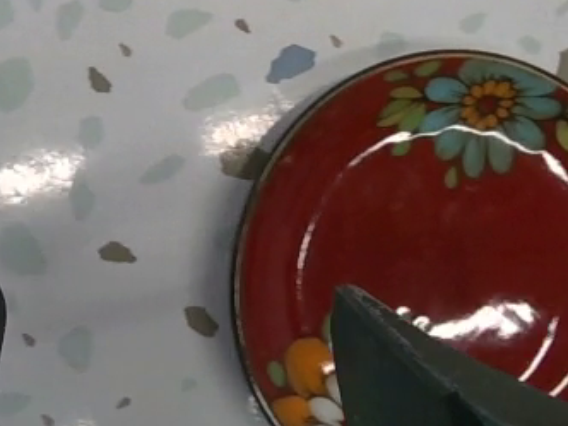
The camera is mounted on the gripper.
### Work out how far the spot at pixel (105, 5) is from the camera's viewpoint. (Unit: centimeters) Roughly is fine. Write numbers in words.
Twenty-two centimetres

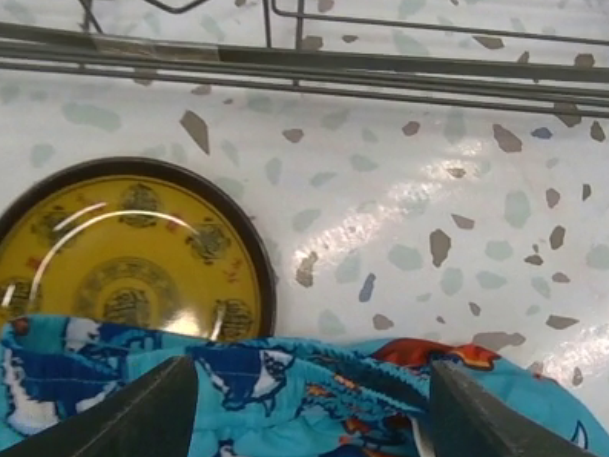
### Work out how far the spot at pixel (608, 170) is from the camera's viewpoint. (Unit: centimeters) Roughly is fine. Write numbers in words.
Thirty-four centimetres

